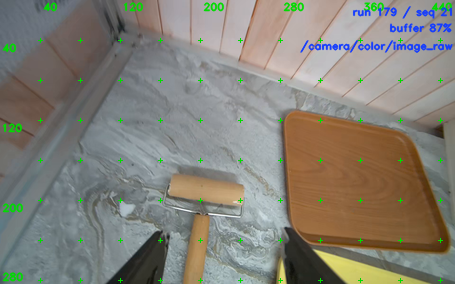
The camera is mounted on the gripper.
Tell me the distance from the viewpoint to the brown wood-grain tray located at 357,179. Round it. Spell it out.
Thirty centimetres

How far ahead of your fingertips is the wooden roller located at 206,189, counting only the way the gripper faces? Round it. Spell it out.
Eleven centimetres

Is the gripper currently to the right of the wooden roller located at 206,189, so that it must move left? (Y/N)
Y

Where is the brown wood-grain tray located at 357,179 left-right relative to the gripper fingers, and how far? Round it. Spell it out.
Right by twenty-five centimetres

